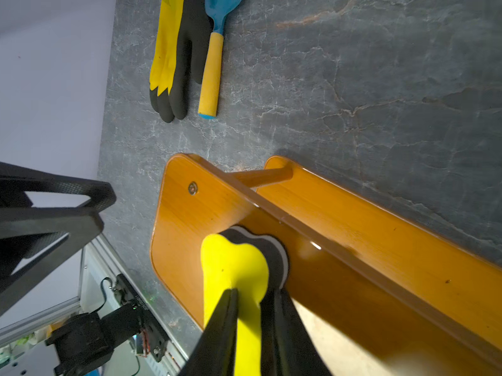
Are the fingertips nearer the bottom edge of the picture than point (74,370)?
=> no
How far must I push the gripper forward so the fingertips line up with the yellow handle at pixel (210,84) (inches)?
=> approx. 9.7 in
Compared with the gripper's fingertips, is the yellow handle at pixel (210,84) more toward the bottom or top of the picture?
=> top
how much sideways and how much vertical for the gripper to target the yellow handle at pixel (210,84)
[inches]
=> 2.3 in left, 2.8 in up
